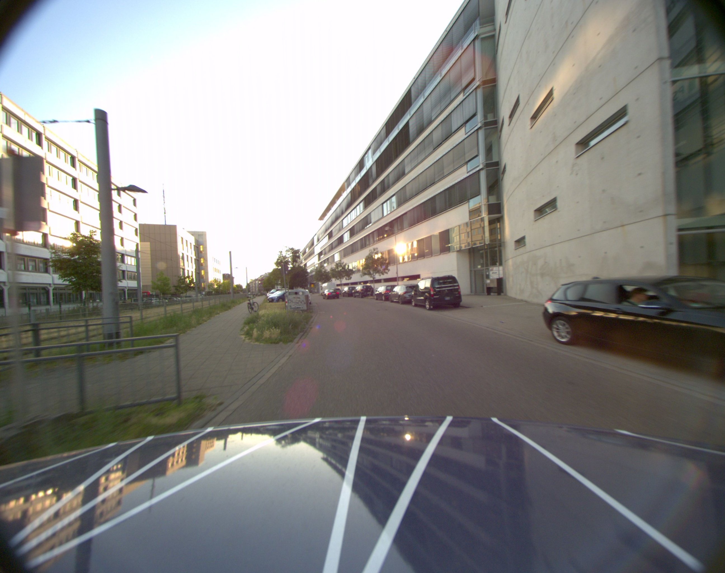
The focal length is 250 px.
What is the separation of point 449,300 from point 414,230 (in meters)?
17.2

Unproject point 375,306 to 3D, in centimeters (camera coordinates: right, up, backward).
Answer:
(92, -134, -1964)

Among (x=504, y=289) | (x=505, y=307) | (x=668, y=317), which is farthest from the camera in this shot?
(x=504, y=289)

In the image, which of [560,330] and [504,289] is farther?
[504,289]

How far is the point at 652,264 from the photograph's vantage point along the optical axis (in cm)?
681

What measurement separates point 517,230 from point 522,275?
9.31 feet

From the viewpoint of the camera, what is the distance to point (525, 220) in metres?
13.8

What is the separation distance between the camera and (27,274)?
2892 cm

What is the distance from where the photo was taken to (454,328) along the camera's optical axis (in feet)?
29.8

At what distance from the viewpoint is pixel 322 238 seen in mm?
77460

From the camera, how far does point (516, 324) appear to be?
8.72 meters

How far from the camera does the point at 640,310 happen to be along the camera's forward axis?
4.53 metres

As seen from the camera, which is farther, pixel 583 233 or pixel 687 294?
pixel 583 233

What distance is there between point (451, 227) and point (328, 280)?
39.1 metres

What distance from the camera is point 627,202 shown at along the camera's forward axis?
7440mm

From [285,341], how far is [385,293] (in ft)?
52.7

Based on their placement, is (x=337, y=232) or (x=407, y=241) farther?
(x=337, y=232)

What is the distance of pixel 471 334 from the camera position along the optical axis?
7997mm

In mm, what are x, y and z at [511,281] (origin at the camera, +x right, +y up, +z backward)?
(10144, 546, -17548)

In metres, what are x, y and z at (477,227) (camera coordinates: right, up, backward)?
(9.07, 4.93, -20.35)

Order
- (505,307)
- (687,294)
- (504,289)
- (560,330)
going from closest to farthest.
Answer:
(687,294) < (560,330) < (505,307) < (504,289)

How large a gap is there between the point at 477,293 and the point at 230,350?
71.3 feet

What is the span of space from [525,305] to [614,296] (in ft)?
32.4
